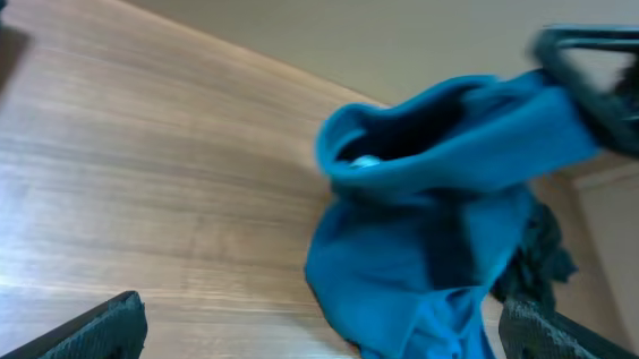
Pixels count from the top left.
Operator: In this picture, how far from the camera is point (x=335, y=96) (cm)? Reply in plain English.
Robot: Seen from the camera, point (x=335, y=96) lies at a depth of 63 cm.
Operator: What distance separates point (x=280, y=151) from the camera (cm)? Reply in plain English.
Robot: The camera sees point (x=280, y=151) at a depth of 53 cm.
Operator: How far away does point (x=59, y=107) sit from the point where this was shot (cm)? Reply in plain English.
Robot: The distance between the camera and point (x=59, y=107) comes out to 40 cm.
Operator: Pick the farther one: point (x=20, y=127) or point (x=588, y=101). Reply in plain English.
Robot: Of the two, point (x=20, y=127) and point (x=588, y=101), the farther is point (x=20, y=127).
